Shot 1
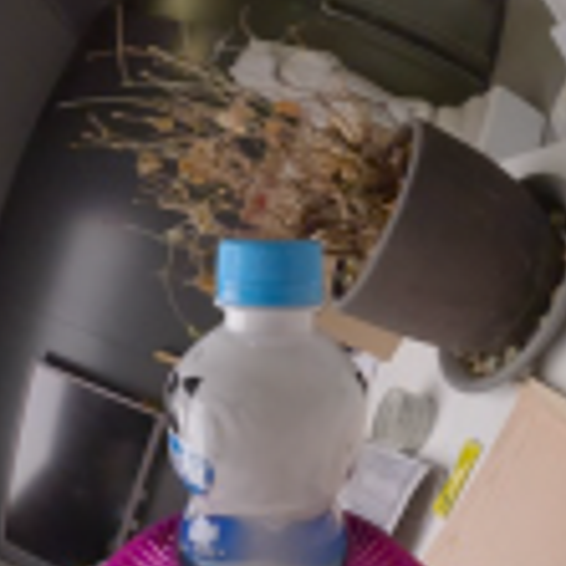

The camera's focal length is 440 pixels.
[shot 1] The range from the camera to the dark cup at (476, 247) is 36.6 cm.
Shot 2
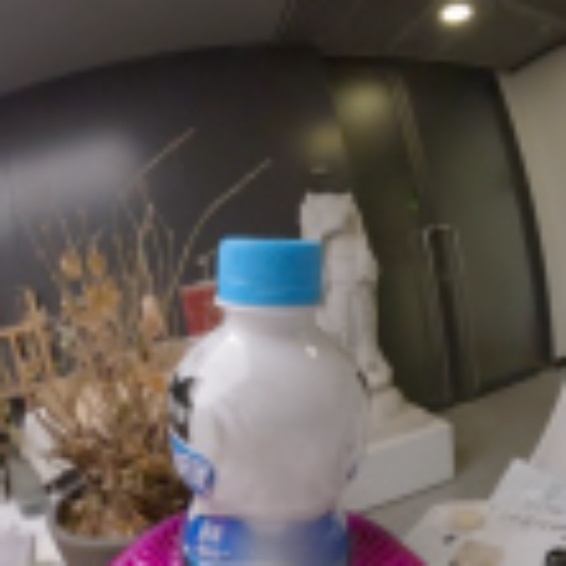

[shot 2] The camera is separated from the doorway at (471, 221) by 324.3 cm.
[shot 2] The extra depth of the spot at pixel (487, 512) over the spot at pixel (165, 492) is 55.6 cm.
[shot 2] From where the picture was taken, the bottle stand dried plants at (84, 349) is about 45.5 cm away.
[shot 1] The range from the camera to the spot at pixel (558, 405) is 31.4 cm.
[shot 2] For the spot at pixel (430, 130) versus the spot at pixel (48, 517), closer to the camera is the spot at pixel (48, 517).
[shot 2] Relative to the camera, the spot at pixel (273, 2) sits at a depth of 222.3 cm.
